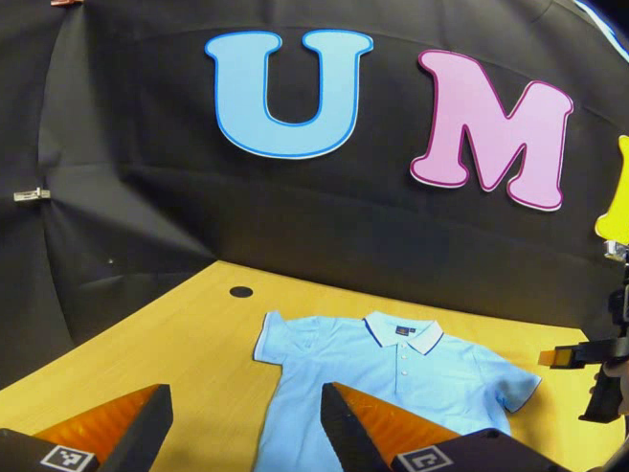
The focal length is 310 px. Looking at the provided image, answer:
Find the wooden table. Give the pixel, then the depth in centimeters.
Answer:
(193, 350), 42.5 centimeters

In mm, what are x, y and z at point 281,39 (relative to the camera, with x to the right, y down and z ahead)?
(-37, -436, 484)

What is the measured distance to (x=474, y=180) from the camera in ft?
1.743

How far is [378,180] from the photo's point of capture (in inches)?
22.73

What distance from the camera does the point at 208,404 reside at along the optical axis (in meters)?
0.322

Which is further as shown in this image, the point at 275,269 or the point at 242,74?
the point at 275,269

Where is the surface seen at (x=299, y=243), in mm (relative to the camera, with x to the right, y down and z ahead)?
(-34, 19, 683)

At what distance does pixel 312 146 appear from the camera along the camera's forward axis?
0.565 meters

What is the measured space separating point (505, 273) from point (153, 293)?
897 millimetres

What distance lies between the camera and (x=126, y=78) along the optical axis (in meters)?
0.548

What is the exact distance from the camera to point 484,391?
40.9 centimetres

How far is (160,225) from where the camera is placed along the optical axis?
0.704 m

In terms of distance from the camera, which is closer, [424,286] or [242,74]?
[242,74]

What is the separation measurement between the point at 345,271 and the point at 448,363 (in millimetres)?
324

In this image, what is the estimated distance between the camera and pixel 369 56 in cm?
47.2

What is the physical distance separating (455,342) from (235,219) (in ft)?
1.875

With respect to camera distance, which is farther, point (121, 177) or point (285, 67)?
point (121, 177)

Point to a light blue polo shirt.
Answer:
[374, 389]

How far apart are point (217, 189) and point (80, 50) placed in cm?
61.0
